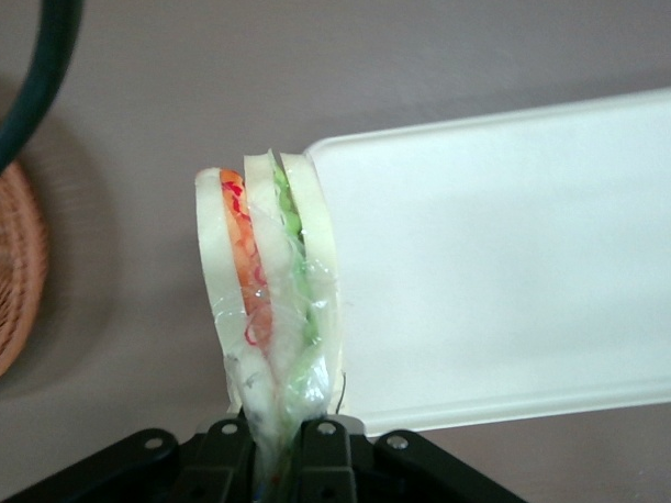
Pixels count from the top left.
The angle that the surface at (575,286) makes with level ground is 1°.
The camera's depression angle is 81°.
